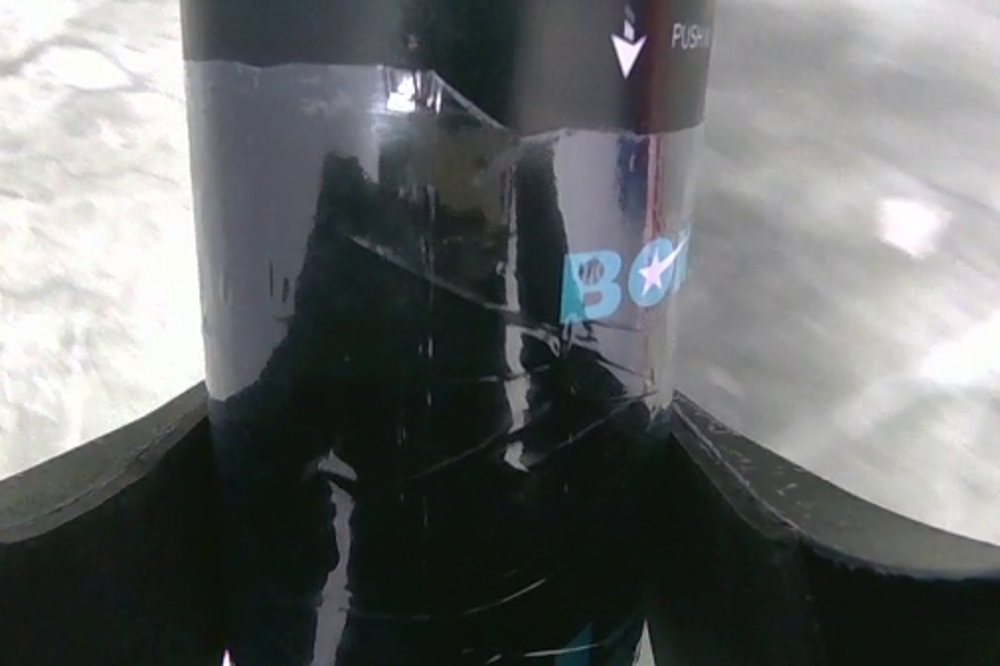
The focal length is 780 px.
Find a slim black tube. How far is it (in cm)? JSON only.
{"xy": [449, 24], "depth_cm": 7.1}
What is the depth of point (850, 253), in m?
0.157
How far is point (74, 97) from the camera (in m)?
0.152
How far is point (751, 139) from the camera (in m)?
0.151
